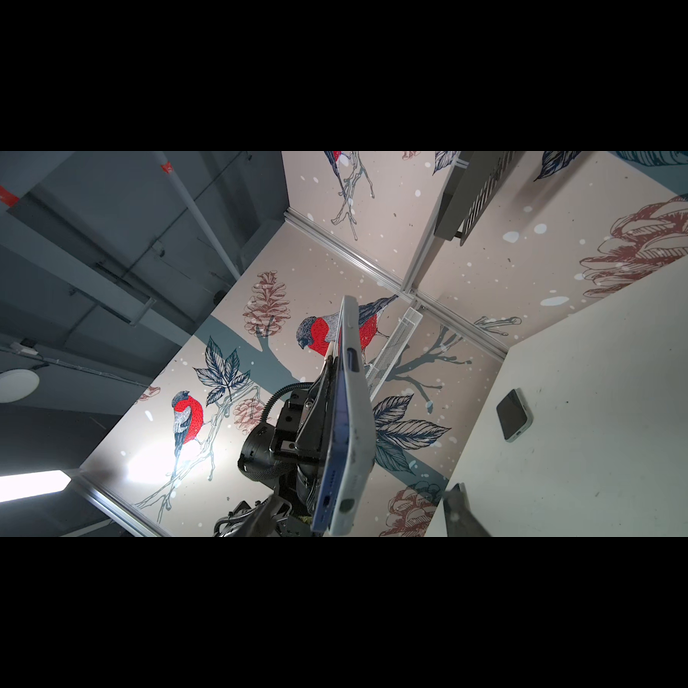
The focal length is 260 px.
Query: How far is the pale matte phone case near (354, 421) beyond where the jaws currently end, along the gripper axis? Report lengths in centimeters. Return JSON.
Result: {"result_cm": 2.0}
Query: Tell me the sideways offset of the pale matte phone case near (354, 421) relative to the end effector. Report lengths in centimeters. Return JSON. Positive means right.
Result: {"right_cm": -0.1}
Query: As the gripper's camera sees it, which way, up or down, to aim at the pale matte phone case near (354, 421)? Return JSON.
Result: {"result": "up"}
